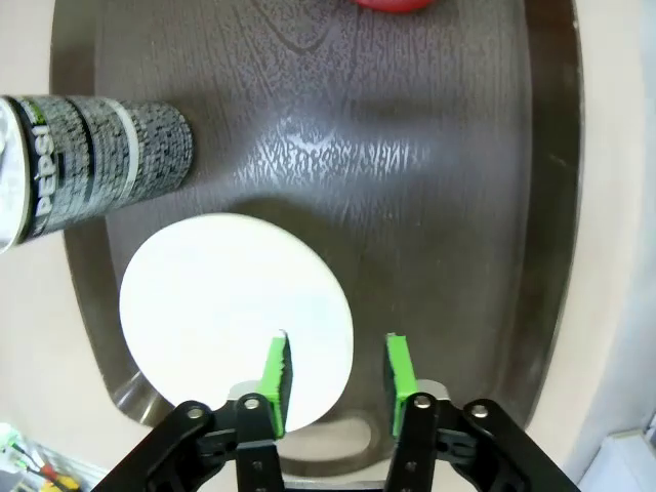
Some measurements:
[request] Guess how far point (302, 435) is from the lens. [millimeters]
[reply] 232 mm
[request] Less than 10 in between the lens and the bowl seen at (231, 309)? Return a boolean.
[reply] true
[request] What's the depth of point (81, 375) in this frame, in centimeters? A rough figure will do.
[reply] 26 cm
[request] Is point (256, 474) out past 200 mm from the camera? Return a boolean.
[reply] false
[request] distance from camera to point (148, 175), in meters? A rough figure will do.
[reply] 0.14 m
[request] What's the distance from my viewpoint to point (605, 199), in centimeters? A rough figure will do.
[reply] 17 cm
